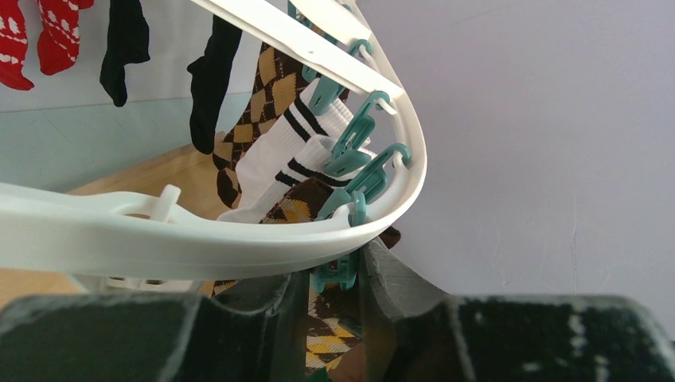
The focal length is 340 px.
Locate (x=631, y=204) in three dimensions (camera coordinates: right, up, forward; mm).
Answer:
(368, -15, 426)

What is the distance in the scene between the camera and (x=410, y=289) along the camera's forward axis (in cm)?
8.0

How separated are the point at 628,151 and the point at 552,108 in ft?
0.339

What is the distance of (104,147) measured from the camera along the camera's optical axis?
55.0 cm

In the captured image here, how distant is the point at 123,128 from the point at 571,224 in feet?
2.375

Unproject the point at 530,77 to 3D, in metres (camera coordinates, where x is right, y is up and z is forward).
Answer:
(0.267, 0.160, 0.474)

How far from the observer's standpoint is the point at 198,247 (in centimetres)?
8.7

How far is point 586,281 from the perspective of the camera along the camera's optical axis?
484mm

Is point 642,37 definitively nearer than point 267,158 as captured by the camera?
No

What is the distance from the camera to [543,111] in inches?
18.64

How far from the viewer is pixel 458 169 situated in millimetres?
585

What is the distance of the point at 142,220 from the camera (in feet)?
0.264

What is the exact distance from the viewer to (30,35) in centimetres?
42.8

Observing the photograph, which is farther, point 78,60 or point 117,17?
point 78,60

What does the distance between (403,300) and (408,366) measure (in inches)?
0.67

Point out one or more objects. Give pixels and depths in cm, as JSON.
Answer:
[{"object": "teal clip", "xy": [335, 274], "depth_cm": 13.6}]

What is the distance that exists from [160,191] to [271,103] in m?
0.335

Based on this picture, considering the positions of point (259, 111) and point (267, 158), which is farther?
point (259, 111)
